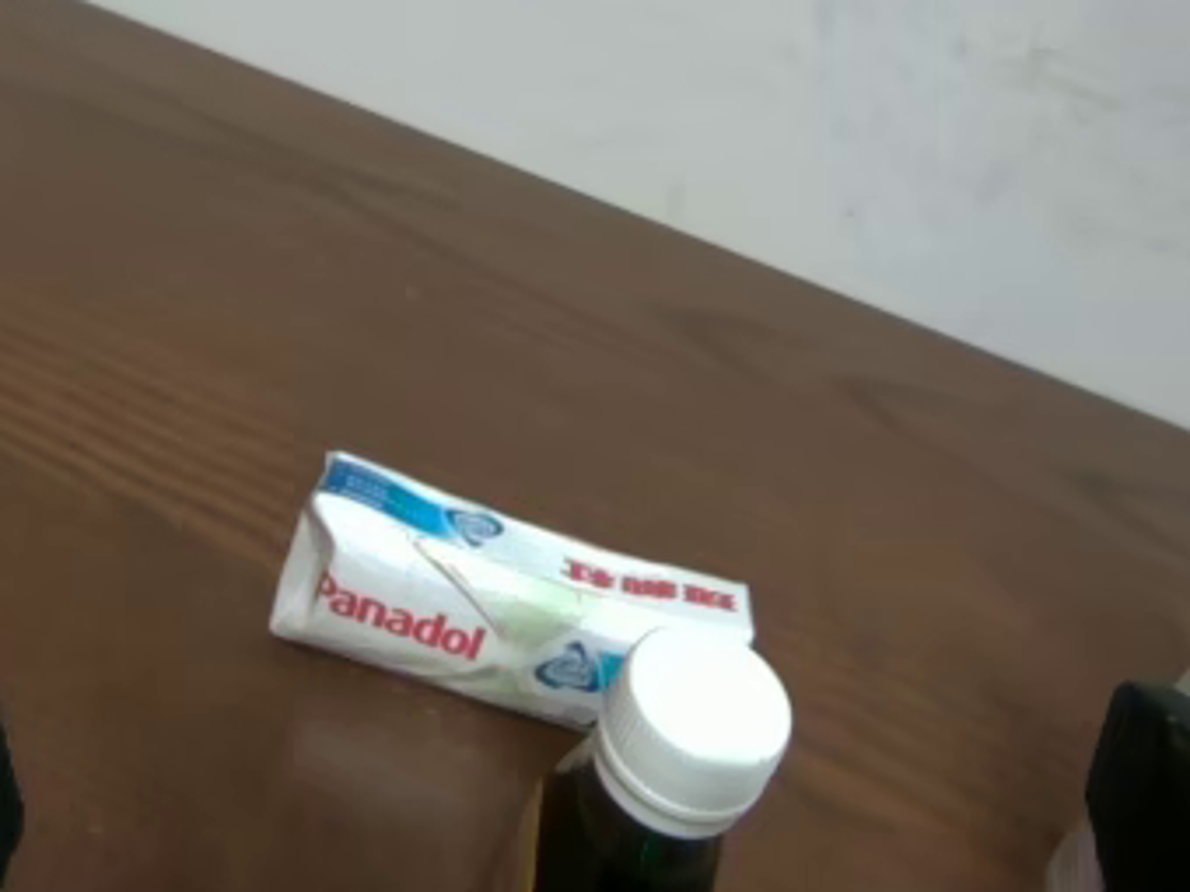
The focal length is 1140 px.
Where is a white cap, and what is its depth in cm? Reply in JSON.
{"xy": [694, 732], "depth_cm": 18.2}
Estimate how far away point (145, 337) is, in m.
0.416
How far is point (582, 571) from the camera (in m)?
0.306
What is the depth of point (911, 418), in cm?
52.9
